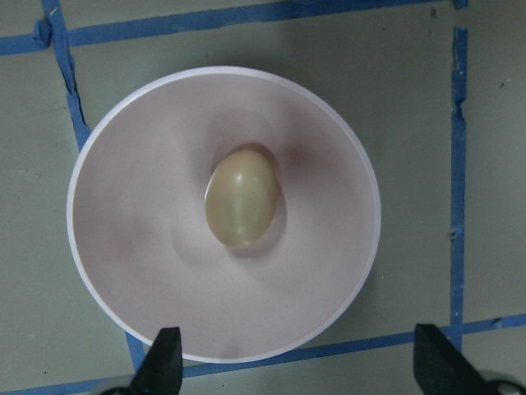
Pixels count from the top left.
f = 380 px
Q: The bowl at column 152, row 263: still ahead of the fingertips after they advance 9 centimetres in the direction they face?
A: No
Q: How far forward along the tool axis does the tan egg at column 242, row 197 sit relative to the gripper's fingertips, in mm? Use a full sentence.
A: The tan egg at column 242, row 197 lies ahead of the gripper tips, along the gripper axis, by 47 millimetres.
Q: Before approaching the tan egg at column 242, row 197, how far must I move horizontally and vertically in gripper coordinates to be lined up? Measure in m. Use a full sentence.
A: To center the tan egg at column 242, row 197 on the tool axis, the gripper moves 0.025 metres left and 0.054 metres up.
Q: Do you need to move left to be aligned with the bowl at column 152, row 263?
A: Yes
